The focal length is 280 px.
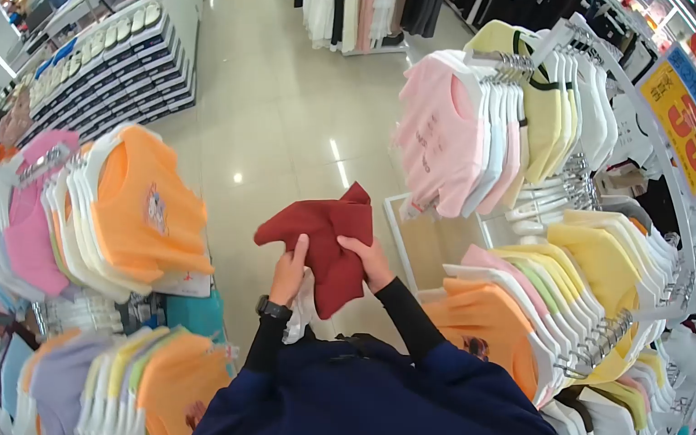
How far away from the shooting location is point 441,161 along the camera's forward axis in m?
0.749

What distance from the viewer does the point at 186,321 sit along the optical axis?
3.696 feet

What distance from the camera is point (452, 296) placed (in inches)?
27.10

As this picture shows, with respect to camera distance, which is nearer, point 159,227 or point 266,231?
point 266,231

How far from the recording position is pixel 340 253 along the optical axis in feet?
1.523

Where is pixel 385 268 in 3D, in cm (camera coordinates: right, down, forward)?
(6.2, 8.4, 45.2)

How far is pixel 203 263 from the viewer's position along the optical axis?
0.926 m

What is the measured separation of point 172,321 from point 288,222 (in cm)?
111.2

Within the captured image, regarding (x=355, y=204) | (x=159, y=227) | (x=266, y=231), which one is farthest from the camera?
(x=159, y=227)

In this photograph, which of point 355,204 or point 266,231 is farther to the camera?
point 266,231

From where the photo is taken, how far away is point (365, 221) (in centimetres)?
46.7

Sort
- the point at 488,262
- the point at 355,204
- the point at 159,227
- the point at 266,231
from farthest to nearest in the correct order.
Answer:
the point at 159,227 > the point at 488,262 > the point at 266,231 > the point at 355,204

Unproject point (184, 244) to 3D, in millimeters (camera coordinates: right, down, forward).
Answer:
(-554, 86, 829)

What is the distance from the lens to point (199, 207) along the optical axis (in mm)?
1000

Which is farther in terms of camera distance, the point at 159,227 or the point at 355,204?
the point at 159,227

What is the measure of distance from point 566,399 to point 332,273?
0.866m

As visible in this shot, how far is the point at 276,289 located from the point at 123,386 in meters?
0.432

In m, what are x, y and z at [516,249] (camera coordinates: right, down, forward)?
(0.446, 0.078, 0.635)

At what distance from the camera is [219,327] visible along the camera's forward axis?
1.171m

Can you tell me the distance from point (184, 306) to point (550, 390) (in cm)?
147.8

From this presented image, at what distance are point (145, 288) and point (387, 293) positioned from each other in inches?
25.90

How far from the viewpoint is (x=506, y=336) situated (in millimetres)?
515

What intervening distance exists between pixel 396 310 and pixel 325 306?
123 millimetres
